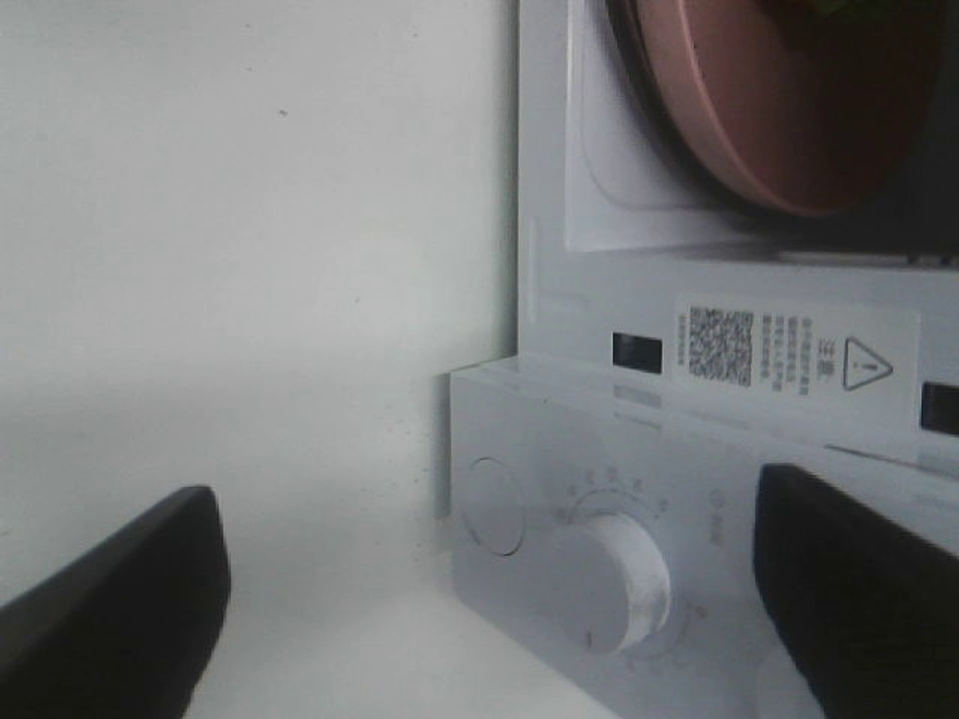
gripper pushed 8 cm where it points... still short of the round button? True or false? True.
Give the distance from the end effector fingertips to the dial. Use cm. 10.0 cm.
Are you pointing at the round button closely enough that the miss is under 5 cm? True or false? False.
